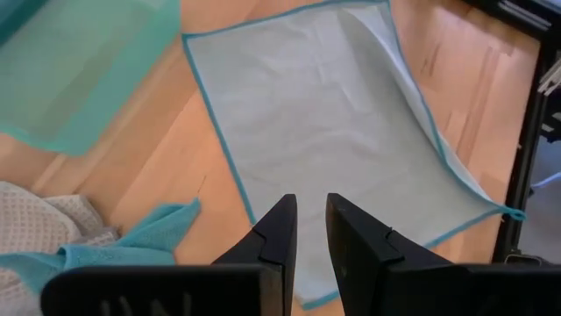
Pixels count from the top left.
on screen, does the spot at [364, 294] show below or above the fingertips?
below
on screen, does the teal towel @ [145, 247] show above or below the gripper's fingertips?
below
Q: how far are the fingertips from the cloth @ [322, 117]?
12.2 inches
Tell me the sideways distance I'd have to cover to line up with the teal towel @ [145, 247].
6.5 inches to the left
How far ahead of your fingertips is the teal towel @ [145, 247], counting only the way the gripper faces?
6.5 inches
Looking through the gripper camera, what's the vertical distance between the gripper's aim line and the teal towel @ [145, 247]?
5.6 inches down
